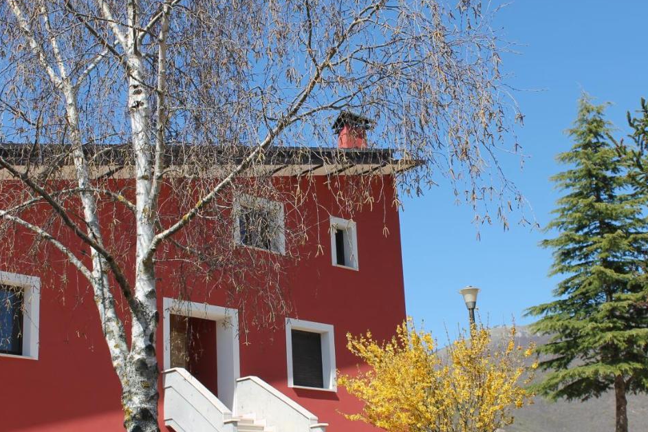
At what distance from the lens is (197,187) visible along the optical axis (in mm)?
7229

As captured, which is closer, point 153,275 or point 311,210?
point 153,275

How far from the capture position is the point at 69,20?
714cm

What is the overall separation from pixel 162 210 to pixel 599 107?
1923 cm

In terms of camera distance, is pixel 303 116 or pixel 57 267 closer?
pixel 303 116

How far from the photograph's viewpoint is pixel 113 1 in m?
7.92

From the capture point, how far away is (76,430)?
1309cm

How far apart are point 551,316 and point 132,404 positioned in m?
18.3

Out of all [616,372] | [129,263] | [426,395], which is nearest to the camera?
[129,263]

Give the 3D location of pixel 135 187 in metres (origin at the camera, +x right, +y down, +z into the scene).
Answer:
(-1.78, -0.27, 7.72)

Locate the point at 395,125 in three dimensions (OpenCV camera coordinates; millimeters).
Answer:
(573, -730, 6683)

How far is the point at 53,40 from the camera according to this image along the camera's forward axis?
7.14m

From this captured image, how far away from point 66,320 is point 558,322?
14.5 meters

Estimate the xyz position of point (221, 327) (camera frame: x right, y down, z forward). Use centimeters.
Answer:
(-198, 217, 1580)

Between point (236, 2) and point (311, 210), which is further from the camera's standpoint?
point (311, 210)

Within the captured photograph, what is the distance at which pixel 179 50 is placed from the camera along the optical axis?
759cm

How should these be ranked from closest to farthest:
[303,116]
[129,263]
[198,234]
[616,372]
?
1. [303,116]
2. [198,234]
3. [129,263]
4. [616,372]

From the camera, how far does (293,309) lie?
54.2 ft

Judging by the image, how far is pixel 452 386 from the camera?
12.5 m

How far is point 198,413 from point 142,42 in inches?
306

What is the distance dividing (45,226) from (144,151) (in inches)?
53.2

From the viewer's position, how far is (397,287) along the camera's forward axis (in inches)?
774

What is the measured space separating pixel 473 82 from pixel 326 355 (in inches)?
458
